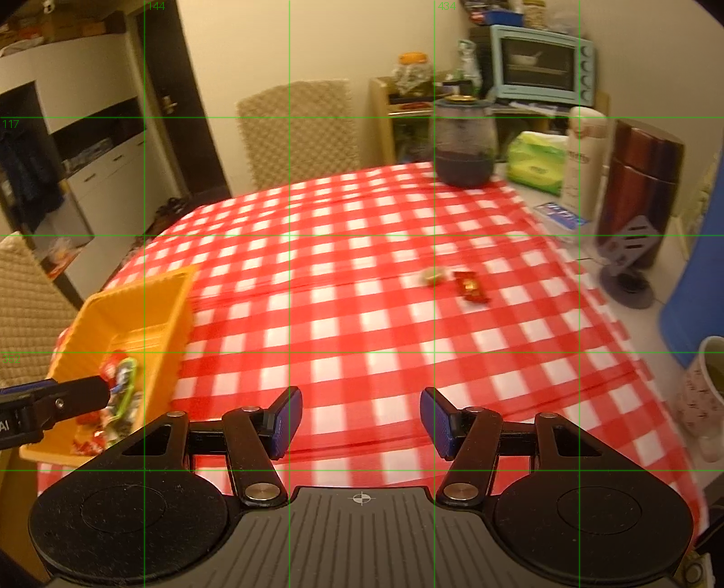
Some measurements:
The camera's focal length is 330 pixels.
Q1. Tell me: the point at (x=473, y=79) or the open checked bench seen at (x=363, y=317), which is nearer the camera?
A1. open checked bench seen at (x=363, y=317)

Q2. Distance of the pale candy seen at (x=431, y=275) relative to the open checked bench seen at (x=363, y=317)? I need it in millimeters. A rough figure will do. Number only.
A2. 97

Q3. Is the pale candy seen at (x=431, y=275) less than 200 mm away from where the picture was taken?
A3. No.

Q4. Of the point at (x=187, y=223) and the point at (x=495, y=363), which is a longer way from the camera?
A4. point at (x=187, y=223)

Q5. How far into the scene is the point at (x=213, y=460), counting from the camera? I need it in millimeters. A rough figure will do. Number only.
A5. 266

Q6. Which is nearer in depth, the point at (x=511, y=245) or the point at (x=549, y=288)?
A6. point at (x=549, y=288)

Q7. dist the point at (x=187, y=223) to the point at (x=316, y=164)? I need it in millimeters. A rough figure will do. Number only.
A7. 683

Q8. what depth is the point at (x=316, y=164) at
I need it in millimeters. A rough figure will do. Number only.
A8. 1203

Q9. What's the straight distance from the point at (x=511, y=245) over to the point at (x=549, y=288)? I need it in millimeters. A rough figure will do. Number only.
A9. 92

